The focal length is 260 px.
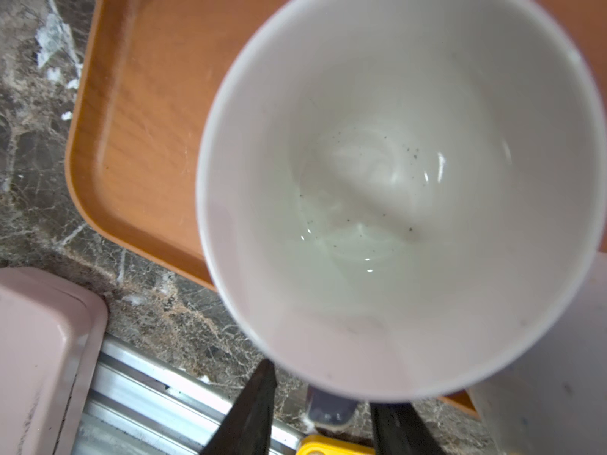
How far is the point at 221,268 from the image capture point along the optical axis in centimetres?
6.2

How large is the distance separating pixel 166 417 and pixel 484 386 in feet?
0.656

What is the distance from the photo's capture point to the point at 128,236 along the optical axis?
15.7cm

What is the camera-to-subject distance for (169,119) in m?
0.148

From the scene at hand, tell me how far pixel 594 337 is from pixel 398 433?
2.31 inches

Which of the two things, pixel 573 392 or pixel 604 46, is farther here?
pixel 604 46

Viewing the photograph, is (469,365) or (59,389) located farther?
(59,389)

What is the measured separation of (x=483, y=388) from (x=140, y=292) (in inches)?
7.53

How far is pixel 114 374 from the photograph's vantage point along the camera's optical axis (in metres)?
0.185

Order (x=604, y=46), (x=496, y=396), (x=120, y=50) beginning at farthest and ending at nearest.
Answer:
(x=120, y=50)
(x=604, y=46)
(x=496, y=396)

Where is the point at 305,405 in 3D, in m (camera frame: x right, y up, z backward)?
(0.002, -0.109, -0.168)

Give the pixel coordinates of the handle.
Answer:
(331, 406)

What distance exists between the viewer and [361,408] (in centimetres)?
16.2

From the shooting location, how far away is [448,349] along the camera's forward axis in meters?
0.064

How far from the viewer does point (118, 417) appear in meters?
0.190

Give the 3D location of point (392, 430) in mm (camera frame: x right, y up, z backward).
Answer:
(23, -49, -65)

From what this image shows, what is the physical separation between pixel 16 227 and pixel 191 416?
163 millimetres

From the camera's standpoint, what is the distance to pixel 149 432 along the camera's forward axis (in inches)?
7.42
